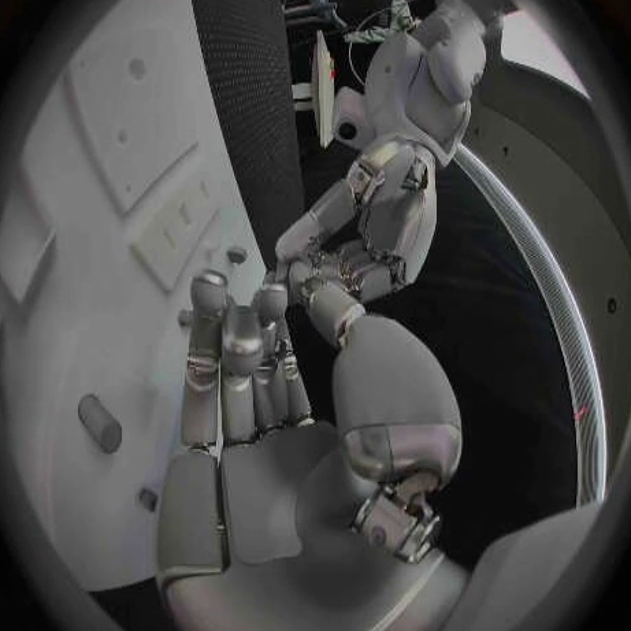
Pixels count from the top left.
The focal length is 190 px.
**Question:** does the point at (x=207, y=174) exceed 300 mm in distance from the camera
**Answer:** No

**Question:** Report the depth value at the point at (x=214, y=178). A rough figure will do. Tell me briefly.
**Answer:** 173 mm, roughly.

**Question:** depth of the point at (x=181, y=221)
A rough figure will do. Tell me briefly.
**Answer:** It's roughly 133 mm from the lens.

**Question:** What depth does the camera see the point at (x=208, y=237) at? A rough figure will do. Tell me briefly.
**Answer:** 183 mm from the camera.

